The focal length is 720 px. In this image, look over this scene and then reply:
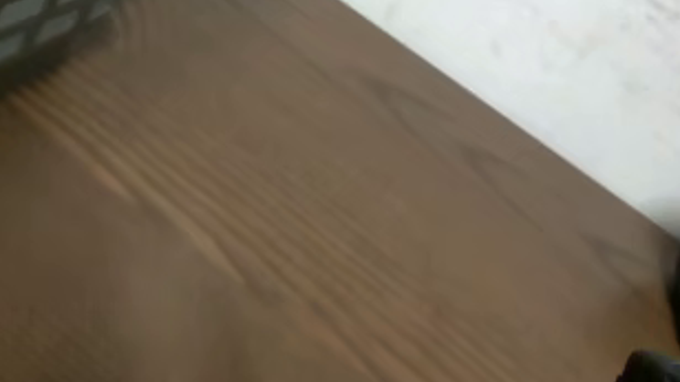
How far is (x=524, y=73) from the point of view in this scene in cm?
60.3

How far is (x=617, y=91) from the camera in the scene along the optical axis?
0.59 meters

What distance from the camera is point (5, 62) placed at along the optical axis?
27.7cm

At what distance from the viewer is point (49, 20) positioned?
0.28 metres

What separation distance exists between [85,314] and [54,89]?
5.07 inches

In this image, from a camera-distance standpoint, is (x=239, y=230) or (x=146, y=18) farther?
(x=146, y=18)

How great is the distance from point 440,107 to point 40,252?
36.0cm

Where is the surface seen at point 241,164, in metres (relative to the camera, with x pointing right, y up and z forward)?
(-0.053, 0.015, 0.381)

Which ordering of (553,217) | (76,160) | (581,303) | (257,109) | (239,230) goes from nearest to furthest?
(76,160) < (239,230) < (257,109) < (581,303) < (553,217)

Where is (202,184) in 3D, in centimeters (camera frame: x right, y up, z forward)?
(-6.9, 0.4, 35.4)

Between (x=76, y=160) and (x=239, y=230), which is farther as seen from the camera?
(x=239, y=230)

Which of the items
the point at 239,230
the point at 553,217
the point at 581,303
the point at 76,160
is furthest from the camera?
the point at 553,217

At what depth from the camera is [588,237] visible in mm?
548

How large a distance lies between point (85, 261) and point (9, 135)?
7.1 cm

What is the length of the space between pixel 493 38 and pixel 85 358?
44.4 centimetres

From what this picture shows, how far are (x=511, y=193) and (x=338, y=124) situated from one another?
0.14 m

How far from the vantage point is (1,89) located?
0.30 m

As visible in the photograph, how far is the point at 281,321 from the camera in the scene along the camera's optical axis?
0.32 m

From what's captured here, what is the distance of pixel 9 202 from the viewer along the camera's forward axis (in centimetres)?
28.2

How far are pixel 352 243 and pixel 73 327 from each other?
0.17m

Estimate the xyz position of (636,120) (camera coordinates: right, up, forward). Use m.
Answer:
(0.236, 0.058, 0.597)

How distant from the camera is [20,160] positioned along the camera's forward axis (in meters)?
0.30
